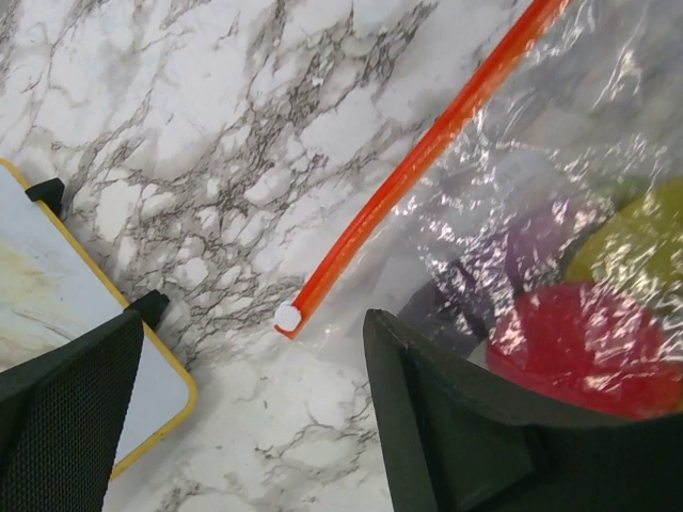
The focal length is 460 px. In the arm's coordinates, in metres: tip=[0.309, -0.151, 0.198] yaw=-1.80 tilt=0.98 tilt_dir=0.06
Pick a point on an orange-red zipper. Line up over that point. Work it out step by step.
Orange-red zipper: pixel (482, 77)
Where the gripper would land: (365, 299)
Offset right in the image ≈ 0.073 m
Offset up in the image ≈ 0.105 m
Image right, in the arm's axes = (cos(yaw), sin(yaw)) = (cos(-1.80), sin(-1.80)) = (-0.227, -0.974)
Image up, in the arm's axes = (-sin(yaw), cos(yaw)) = (0.974, -0.227)
Move = offset right · image right + offset up · image up = 0.073 · (-0.227, -0.974) + 0.105 · (0.974, -0.227) = (0.086, -0.095) m
Goal = tip + move = (0.309, -0.151) + (0.086, -0.095) = (0.395, -0.246) m
Distance to move = √(0.086² + (-0.095)²) = 0.128 m
Lined up to begin with (within 0.02 m)? 0.128 ≥ 0.02, so no
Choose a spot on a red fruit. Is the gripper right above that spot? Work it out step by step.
Red fruit: pixel (577, 338)
Where the gripper would land: (365, 299)
Offset right in the image ≈ 0.109 m
Offset up in the image ≈ -0.013 m
Image right, in the arm's axes = (cos(yaw), sin(yaw)) = (cos(-1.80), sin(-1.80)) = (-0.227, -0.974)
Image up, in the arm's axes = (-sin(yaw), cos(yaw)) = (0.974, -0.227)
Move = offset right · image right + offset up · image up = 0.109 · (-0.227, -0.974) + (-0.013) · (0.974, -0.227) = (-0.037, -0.103) m
Goal = tip + move = (0.309, -0.151) + (-0.037, -0.103) = (0.272, -0.254) m
Distance to move = √((-0.037)² + (-0.103)²) = 0.109 m
Lined up (within 0.02 m)? 0.109 ≥ 0.02, so no
